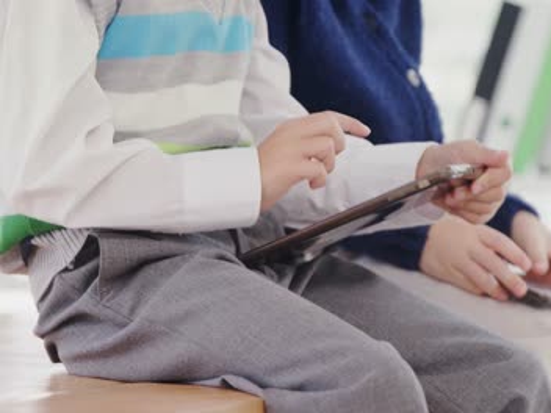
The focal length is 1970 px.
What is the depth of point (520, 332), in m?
2.00
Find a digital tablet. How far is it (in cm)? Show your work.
Location: (357, 218)
Opposite edges: (248, 265), (482, 168)
Apparent size = sqrt((482 - 248)^2 + (265 - 168)^2) = 253 px
Real size: about 23.0 cm
Distance = focal length * real size / apparent size = 1970 * 23.0 / 253 = 179.1 cm
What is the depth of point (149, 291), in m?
1.67
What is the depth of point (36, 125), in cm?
163.2
